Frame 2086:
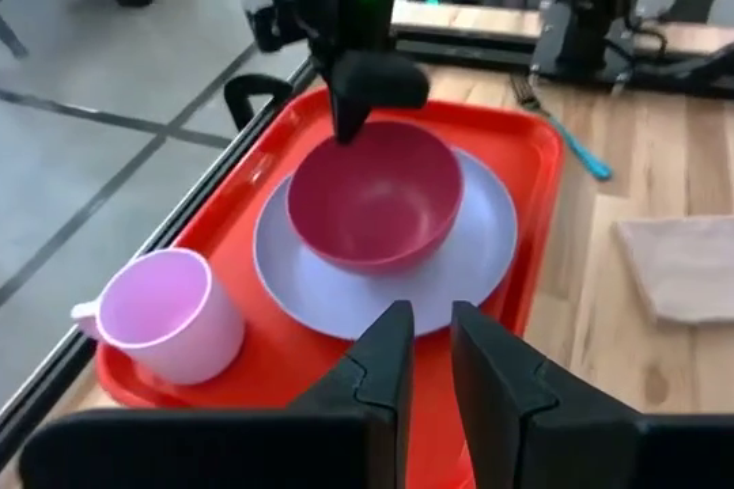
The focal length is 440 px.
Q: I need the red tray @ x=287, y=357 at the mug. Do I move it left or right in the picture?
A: left
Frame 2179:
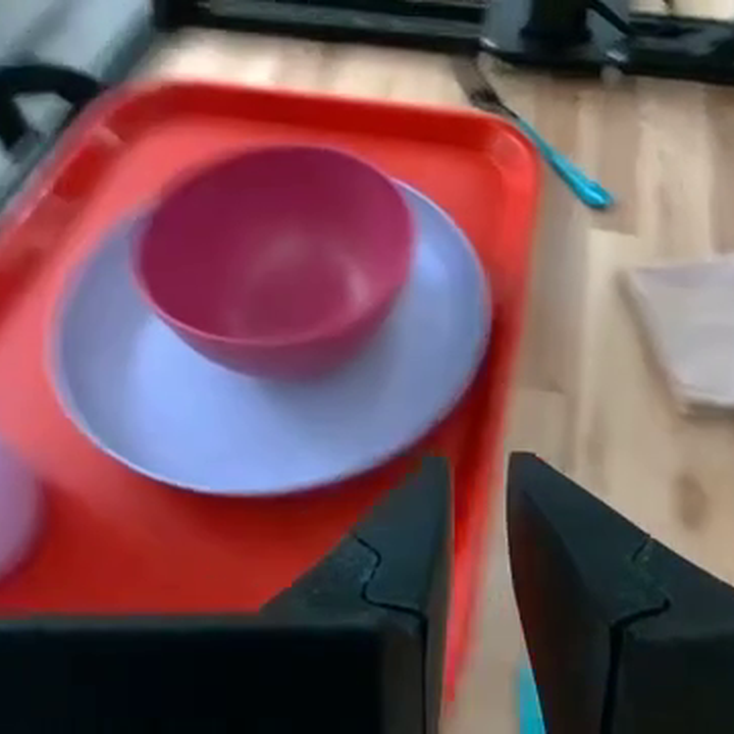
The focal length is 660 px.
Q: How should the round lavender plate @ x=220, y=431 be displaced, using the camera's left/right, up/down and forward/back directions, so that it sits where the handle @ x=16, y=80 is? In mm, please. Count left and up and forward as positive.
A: +208, +265, +146
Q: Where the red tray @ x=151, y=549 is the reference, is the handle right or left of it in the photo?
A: left
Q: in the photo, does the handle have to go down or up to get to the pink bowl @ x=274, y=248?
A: down
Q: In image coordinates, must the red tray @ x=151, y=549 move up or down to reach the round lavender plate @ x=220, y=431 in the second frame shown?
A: up
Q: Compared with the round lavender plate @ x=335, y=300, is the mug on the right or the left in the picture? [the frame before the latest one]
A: left
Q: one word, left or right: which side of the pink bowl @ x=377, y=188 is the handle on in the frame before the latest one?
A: left
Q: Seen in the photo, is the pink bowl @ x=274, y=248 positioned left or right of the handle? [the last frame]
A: right
